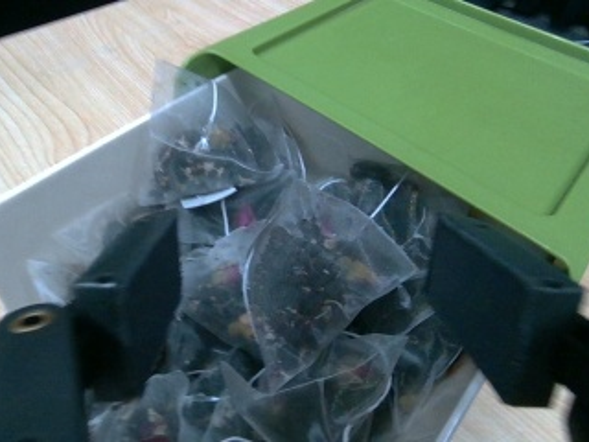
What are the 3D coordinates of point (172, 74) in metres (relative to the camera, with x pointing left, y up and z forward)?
(0.043, 0.051, 0.135)

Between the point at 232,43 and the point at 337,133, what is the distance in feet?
0.18

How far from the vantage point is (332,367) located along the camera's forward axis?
105 mm

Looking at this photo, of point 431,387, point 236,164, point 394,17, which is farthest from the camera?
point 394,17

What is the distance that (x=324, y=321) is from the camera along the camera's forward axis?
109 mm

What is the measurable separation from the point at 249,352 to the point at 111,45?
36.9 centimetres

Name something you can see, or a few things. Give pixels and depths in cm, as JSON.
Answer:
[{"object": "green lid", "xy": [464, 102], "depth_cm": 15.0}]

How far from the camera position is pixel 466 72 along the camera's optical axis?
164 mm

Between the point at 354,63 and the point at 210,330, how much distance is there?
0.12 meters

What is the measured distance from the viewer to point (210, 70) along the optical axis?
6.12 inches

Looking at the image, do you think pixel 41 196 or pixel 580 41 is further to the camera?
pixel 580 41

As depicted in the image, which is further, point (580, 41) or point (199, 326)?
point (580, 41)

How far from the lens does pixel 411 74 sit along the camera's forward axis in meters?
0.16

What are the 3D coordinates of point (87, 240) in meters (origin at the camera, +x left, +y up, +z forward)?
(0.079, -0.007, 0.145)

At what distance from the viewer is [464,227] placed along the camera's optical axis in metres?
0.09

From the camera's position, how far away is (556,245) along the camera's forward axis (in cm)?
10.6

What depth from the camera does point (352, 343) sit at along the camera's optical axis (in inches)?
4.26

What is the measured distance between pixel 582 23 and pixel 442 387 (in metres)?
2.20
